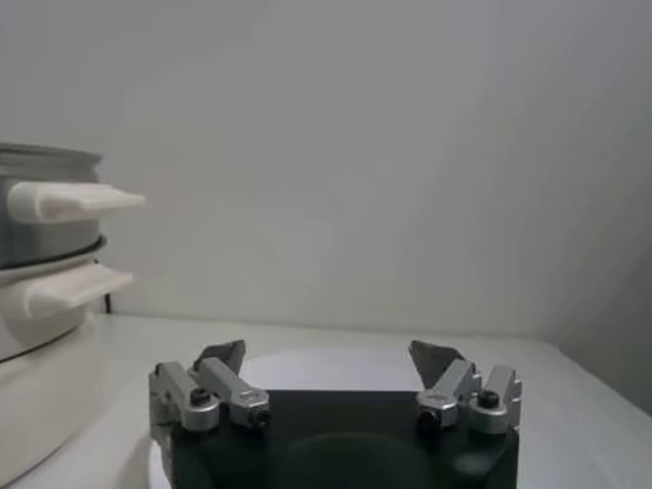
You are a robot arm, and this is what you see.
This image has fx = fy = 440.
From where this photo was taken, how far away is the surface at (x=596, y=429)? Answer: 0.409 m.
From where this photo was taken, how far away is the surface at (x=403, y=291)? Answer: 0.633 m.
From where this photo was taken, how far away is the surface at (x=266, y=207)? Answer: 0.609 m.
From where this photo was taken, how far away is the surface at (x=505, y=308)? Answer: 0.640 m.
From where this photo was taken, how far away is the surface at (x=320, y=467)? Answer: 0.122 m.
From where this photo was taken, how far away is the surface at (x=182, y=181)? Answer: 0.601 m.
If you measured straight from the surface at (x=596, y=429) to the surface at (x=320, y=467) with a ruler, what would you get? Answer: 0.397 m.
